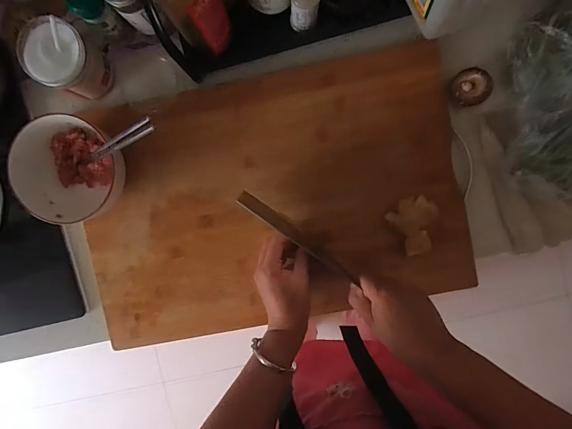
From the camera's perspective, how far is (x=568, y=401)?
147.8 centimetres

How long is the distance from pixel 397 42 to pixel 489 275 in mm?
1444

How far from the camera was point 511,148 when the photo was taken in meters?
0.491

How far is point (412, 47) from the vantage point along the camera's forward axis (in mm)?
485

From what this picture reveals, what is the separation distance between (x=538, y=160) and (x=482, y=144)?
72 millimetres

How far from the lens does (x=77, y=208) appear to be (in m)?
0.519

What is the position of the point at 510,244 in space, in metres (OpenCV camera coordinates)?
(0.343, 0.046, 0.530)

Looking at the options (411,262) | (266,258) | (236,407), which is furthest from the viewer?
(411,262)

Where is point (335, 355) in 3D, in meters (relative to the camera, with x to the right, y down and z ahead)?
(0.099, 0.285, 0.697)

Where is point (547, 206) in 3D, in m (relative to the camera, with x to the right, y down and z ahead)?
(0.379, -0.012, 0.503)

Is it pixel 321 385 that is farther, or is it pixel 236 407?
pixel 321 385

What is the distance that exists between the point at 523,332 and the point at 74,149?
1.815 meters

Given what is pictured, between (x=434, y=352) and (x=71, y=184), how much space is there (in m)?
0.529

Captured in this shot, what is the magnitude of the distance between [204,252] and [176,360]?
43.52 inches

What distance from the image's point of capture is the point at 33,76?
1.453 feet

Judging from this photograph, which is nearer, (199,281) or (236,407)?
(236,407)

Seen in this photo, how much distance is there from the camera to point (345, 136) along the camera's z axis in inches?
19.54

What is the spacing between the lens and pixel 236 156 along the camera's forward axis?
0.504 m

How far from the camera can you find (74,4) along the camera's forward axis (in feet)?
1.441

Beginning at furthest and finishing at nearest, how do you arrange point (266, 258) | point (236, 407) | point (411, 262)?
1. point (411, 262)
2. point (266, 258)
3. point (236, 407)

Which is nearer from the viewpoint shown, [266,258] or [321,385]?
[266,258]

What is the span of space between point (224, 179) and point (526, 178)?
1.409 feet

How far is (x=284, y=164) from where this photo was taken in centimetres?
50.4
